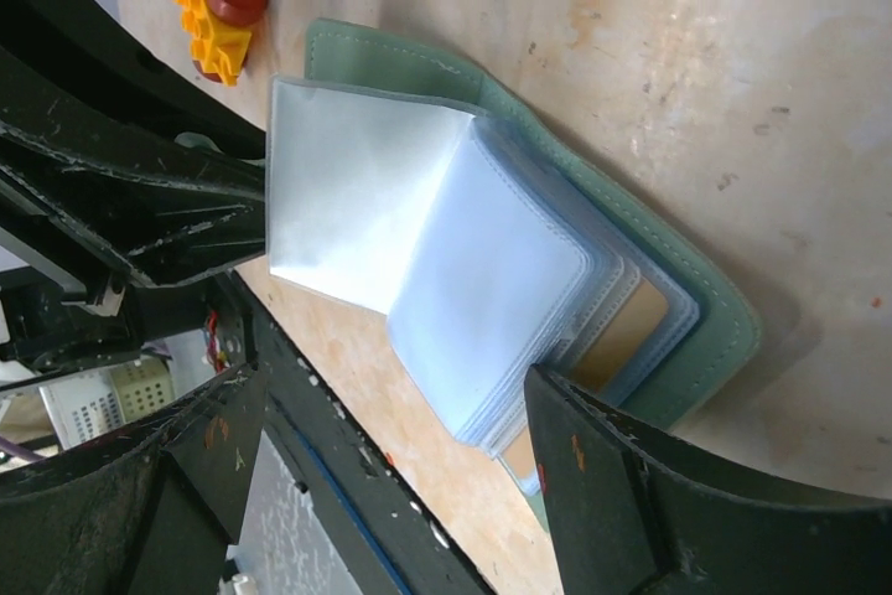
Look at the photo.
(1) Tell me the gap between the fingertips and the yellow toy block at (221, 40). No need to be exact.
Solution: 8 inches.
